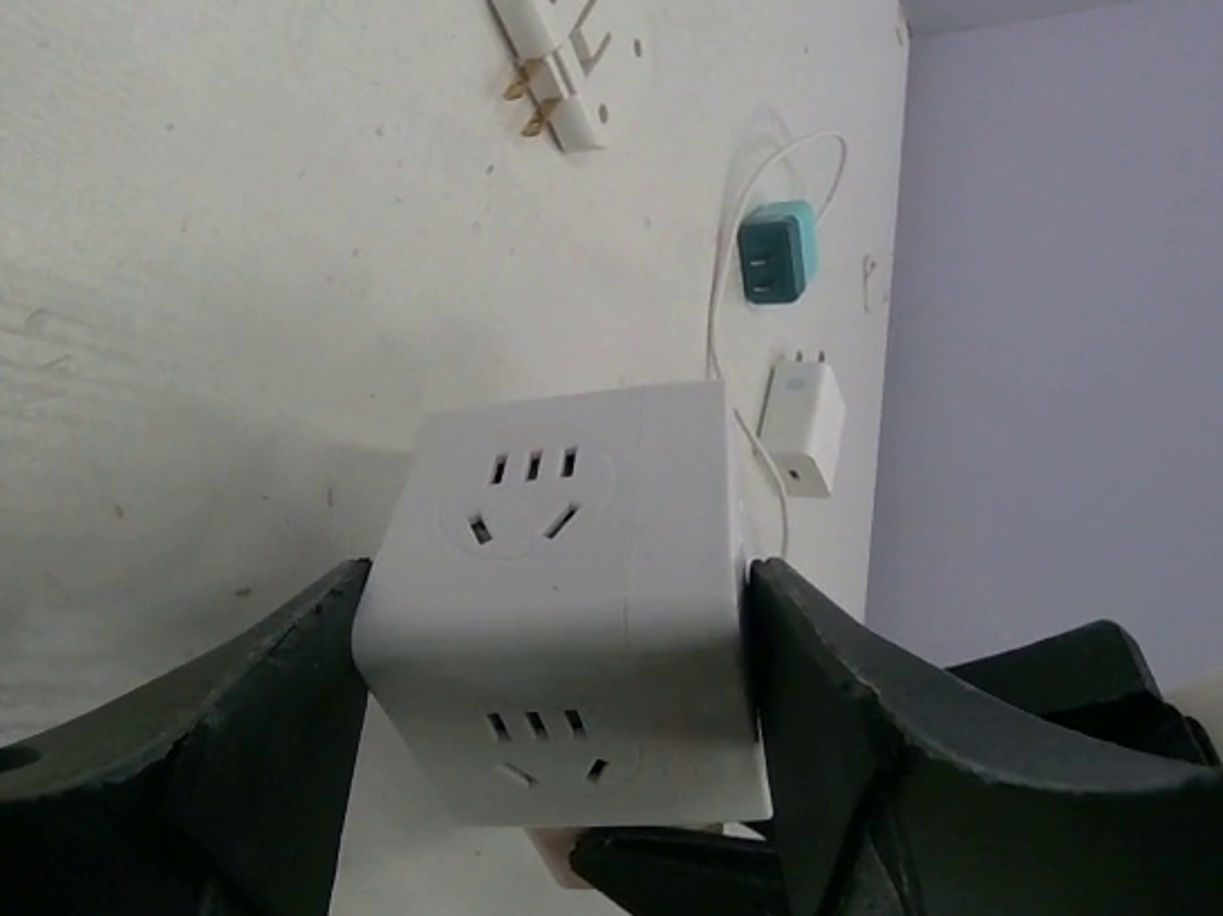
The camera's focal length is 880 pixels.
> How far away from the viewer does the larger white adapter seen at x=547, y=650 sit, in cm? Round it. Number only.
12
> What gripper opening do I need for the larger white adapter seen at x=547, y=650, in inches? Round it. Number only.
2
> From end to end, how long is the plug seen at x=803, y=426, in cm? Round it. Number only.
7
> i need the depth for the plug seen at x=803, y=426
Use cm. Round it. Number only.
45
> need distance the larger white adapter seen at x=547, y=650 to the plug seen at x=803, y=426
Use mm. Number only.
344
